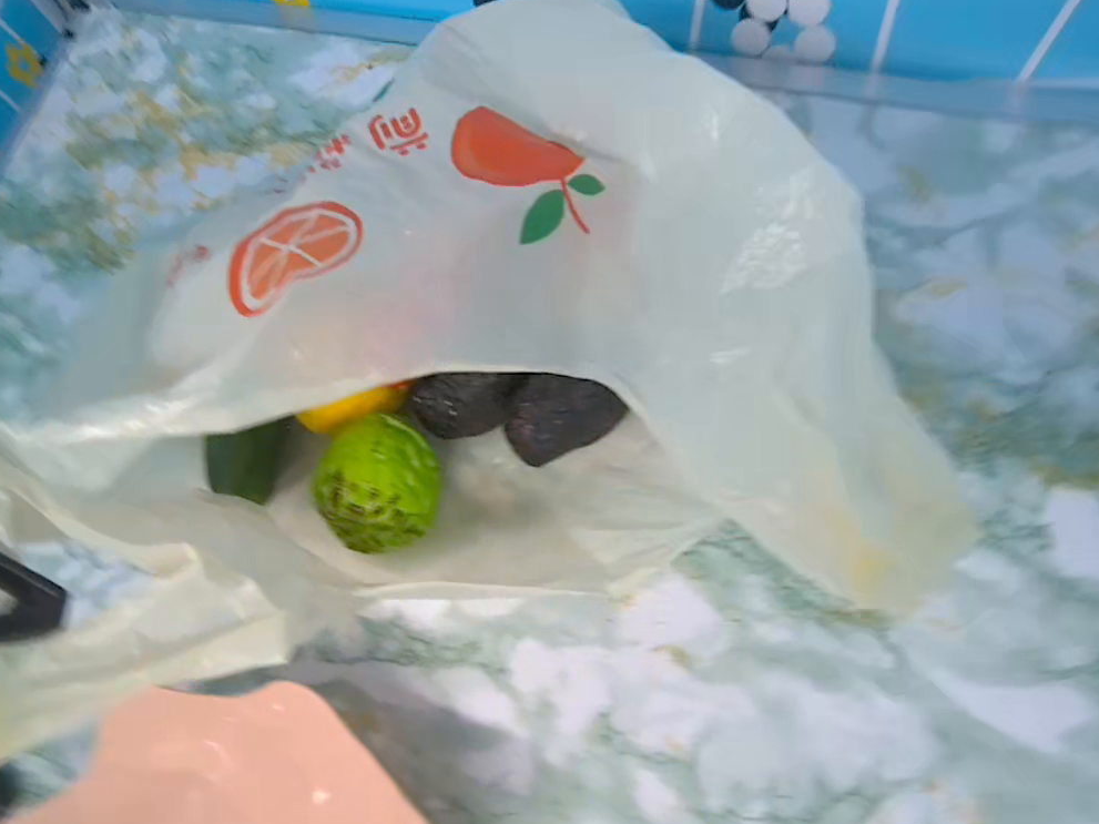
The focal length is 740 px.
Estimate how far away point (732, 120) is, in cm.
27.5
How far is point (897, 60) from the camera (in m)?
0.469
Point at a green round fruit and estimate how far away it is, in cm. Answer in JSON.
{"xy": [377, 476], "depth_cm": 37.5}
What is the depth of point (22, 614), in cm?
25.7
